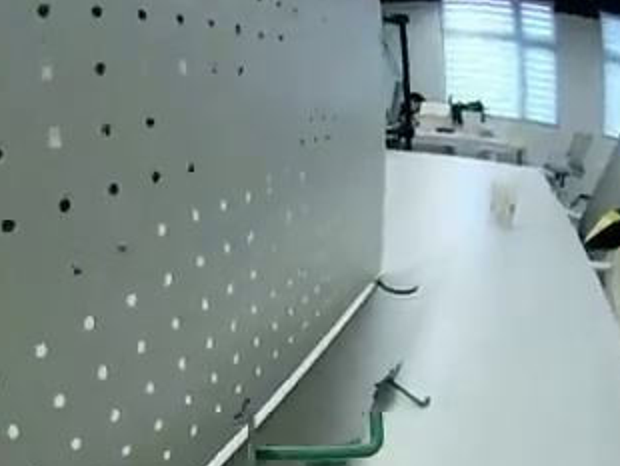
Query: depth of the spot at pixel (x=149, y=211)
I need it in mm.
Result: 185
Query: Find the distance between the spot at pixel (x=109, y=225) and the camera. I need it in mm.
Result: 164
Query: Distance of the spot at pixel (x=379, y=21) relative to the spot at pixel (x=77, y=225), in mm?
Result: 459
